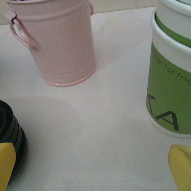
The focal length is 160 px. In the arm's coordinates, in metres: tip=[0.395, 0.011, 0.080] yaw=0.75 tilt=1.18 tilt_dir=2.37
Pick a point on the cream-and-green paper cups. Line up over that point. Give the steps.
Cream-and-green paper cups: pixel (180, 87)
Spot straight below the gripper: (99, 178)
Offset right in the picture ≈ 0.062 m
Offset up in the picture ≈ 0.039 m
Picture right, in the arm's axes = (cos(yaw), sin(yaw)) = (cos(0.75), sin(0.75)) = (0.732, 0.682)
Picture up, in the arm's axes = (-sin(yaw), cos(yaw)) = (-0.682, 0.732)
Move = offset right × picture right + offset up × picture up = 0.062 × (0.732, 0.682) + 0.039 × (-0.682, 0.732) = (0.019, 0.071) m
Target = tip + move = (0.395, 0.011) + (0.019, 0.071) = (0.414, 0.082) m
Length of the move = √(0.019² + 0.071²) = 0.073 m
Lined up already (within 0.02 m)? 0.073 ≥ 0.02, so no
